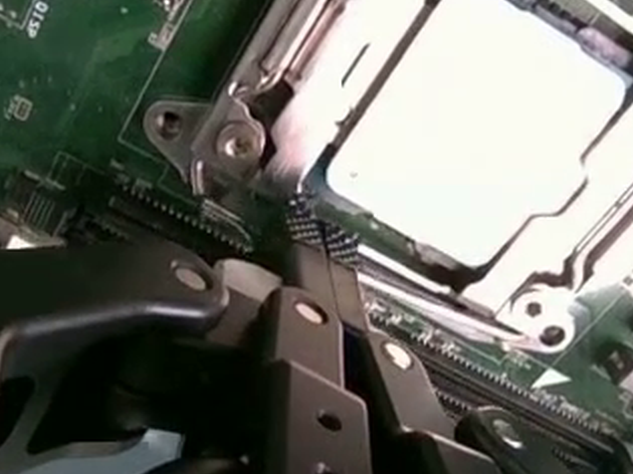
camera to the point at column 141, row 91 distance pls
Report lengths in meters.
Around 0.147 m
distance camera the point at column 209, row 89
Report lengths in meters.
Around 0.148 m
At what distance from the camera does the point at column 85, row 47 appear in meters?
Around 0.142 m
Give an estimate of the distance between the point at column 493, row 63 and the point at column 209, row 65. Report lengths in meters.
Around 0.049 m
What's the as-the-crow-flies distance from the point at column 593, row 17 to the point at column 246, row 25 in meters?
Around 0.059 m
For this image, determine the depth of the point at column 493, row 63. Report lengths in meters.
Around 0.141 m
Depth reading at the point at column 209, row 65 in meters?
Around 0.146 m
